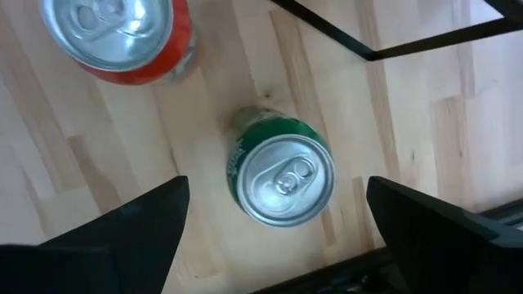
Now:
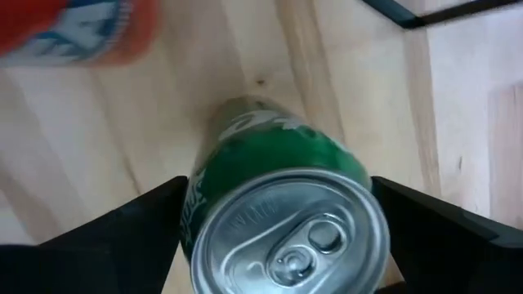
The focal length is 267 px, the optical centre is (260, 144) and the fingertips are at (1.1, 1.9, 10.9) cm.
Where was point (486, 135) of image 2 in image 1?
[431, 134]
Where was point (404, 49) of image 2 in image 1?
[367, 73]
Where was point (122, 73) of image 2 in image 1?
[174, 89]
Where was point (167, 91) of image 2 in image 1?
[202, 102]
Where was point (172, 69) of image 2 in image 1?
[206, 86]
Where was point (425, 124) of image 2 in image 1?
[385, 126]
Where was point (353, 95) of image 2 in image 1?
[332, 105]
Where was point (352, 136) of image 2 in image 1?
[333, 135]
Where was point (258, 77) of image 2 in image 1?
[266, 92]
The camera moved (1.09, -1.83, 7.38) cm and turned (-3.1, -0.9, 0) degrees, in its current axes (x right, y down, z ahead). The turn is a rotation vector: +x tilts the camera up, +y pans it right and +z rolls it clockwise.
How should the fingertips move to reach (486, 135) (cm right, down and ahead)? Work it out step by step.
In image 1: (431, 134)
Lens distortion: small
Corrected for the turn = (431, 134) rotated by (3.1, 0.9, 0) degrees = (438, 119)
Disparity in x = 438 - 486 = -48 px
Pixels from centre = 438 - 260 = 178 px
Depth = (focal length · move right - pixels from centre · move ahead) / disparity = (267 · 1.09 - 178 · 7.38) / (-48) = (291.03 - 1313.64) / (-48) = -1022.61 / (-48) = 21.3 cm
Right of the camera ≈ 18.4 cm
Down from the camera ≈ -0.7 cm
From the fingertips = (right, down, depth) - fingertips = (18.4, -0.7, 21.3) - (1.1, 1.9, 10.9) = (17.3, -2.6, 10.4) cm
Between the fingers? no
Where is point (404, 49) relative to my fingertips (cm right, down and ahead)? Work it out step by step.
In image 1: (367, 73)
Lens distortion: small
Corrected for the turn = (367, 73) rotated by (3.1, 0.9, 0) degrees = (374, 57)
Disparity in x = 374 - 404 = -30 px
Pixels from centre = 374 - 260 = 114 px
Depth = (focal length · move right - pixels from centre · move ahead) / disparity = (267 · 1.09 - 114 · 7.38) / (-30) = (291.03 - 841.32) / (-30) = -550.29 / (-30) = 18.3 cm
Right of the camera ≈ 10.1 cm
Down from the camera ≈ -6.6 cm
From the fingertips = (right, down, depth) - fingertips = (10.1, -6.6, 18.3) - (1.1, 1.9, 10.9) = (9.0, -8.5, 7.4) cm
Between the fingers? no
